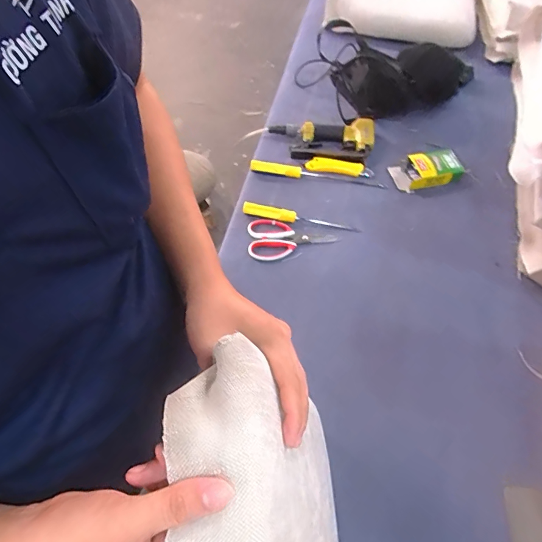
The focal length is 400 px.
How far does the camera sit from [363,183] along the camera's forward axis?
37.63 inches

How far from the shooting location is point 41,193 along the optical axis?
0.766ft

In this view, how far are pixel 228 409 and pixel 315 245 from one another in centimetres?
59.7

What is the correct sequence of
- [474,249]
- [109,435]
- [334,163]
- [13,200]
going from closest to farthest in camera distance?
[13,200] → [109,435] → [474,249] → [334,163]

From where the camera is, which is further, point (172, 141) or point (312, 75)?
point (312, 75)

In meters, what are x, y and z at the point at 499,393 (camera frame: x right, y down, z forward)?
(0.397, 0.213, 0.699)

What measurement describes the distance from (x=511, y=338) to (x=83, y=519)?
765 mm

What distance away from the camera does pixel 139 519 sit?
0.794ft

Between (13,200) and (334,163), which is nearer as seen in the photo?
(13,200)

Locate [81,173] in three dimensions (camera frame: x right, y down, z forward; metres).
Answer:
(-0.120, -0.062, 0.256)

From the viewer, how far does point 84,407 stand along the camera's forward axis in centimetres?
32.3

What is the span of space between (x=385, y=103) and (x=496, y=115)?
0.273 m

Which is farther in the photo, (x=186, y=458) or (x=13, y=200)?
(x=186, y=458)

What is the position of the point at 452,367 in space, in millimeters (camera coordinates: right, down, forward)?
(332, 176, 736)

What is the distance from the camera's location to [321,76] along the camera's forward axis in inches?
44.39

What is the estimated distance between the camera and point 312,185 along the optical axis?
3.059 ft

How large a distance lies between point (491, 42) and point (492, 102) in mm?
271

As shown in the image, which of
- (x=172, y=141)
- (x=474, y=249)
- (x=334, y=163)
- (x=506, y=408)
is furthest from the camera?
(x=334, y=163)

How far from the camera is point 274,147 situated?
40.28 inches

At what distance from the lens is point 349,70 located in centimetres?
109.7

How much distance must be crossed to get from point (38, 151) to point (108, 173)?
5.3 centimetres

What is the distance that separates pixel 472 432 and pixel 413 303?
0.829ft

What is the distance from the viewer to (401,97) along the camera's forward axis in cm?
105.3
